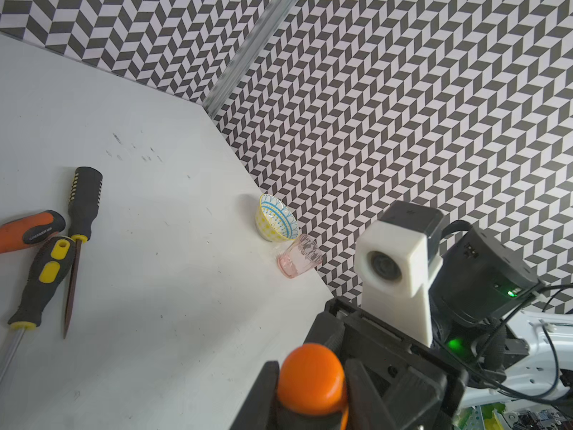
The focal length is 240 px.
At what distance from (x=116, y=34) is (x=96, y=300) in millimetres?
456

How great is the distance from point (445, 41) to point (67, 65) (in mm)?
723

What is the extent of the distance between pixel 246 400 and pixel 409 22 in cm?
72.3

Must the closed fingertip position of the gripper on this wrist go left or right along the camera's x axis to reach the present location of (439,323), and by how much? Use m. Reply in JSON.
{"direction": "right", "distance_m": 0.122}

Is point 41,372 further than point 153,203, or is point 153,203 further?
point 153,203

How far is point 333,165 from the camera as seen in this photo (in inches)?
26.12

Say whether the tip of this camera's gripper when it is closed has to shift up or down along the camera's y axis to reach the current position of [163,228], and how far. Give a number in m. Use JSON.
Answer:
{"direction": "up", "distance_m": 0.035}

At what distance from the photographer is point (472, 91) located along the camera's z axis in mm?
518

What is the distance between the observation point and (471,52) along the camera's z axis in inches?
20.09

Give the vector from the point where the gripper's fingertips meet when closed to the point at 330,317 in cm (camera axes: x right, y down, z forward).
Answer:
(2.6, 1.1, 7.0)

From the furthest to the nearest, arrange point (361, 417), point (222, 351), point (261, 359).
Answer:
point (261, 359) > point (222, 351) > point (361, 417)

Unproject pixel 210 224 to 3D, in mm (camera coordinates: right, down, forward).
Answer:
(-140, 18, 454)

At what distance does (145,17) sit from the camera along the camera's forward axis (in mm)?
481

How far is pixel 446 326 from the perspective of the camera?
191mm

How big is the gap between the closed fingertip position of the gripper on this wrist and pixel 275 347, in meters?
0.338

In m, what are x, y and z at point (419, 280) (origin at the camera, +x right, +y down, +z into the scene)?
(0.071, 0.032, 0.123)

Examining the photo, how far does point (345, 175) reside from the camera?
2.149ft

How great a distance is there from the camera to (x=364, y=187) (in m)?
0.638

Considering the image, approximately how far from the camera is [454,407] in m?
0.127

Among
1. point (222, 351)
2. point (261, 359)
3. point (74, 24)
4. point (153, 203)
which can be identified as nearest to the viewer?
point (222, 351)

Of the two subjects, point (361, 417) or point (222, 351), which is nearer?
point (361, 417)

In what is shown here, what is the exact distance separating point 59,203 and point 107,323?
14.5 centimetres

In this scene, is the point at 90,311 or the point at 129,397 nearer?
the point at 129,397

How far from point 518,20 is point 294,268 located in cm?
64.7

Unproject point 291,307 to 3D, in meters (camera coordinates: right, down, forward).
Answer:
(0.012, 0.179, 0.485)

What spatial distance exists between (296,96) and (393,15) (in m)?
0.270

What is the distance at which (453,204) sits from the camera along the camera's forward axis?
0.563 m
